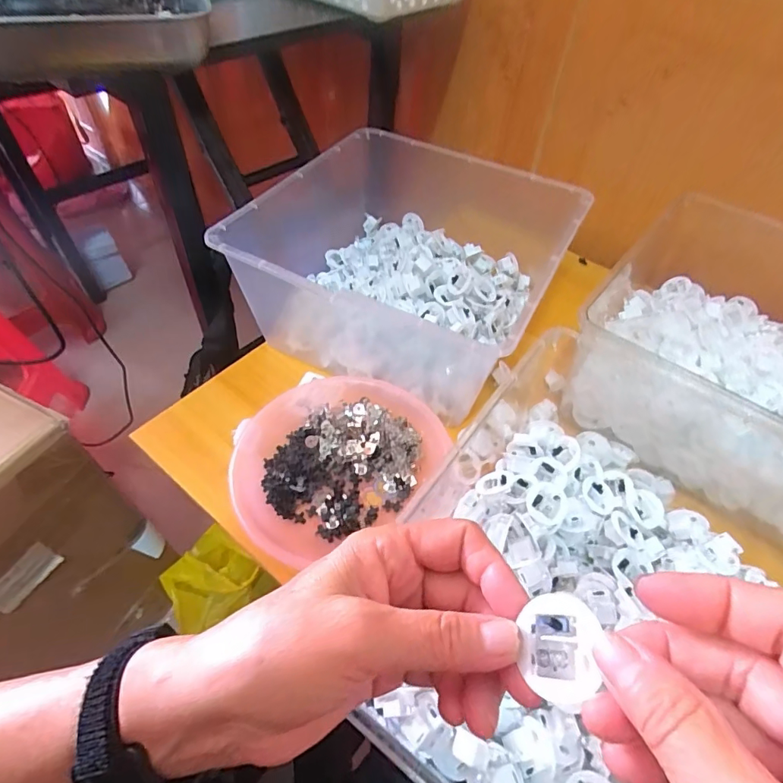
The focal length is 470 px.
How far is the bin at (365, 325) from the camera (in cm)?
54.5
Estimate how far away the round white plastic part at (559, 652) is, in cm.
16.6
